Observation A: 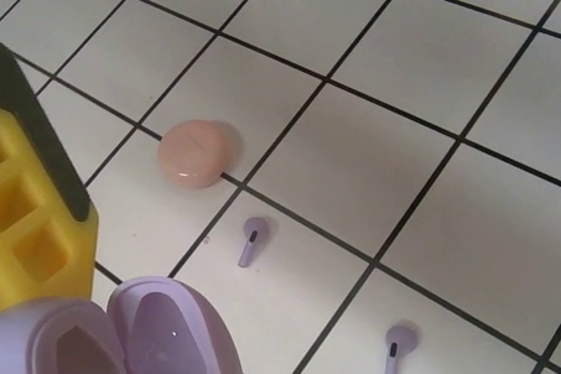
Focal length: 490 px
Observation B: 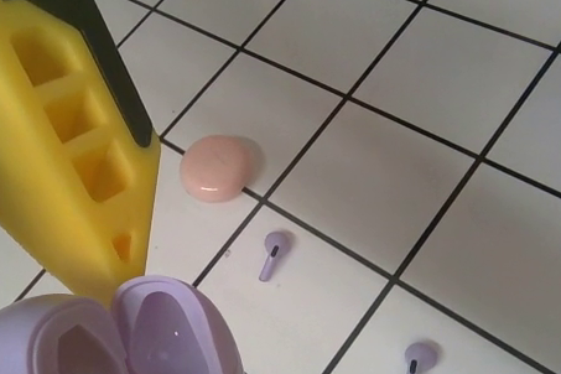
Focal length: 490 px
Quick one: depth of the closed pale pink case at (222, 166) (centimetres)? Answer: 33
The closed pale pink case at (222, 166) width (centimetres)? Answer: 5
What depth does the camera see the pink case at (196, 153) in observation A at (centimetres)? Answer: 32
